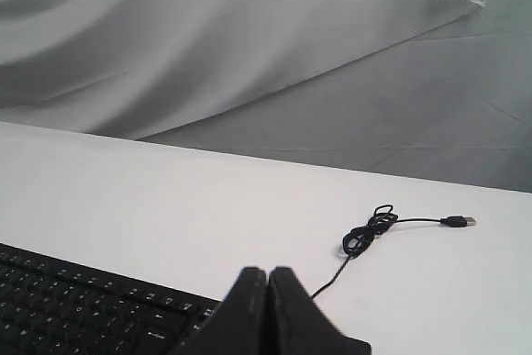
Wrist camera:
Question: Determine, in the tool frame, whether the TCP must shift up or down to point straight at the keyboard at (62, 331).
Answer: It's down in the gripper's frame.

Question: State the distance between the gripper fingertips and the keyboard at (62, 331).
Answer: 12.1 inches away.

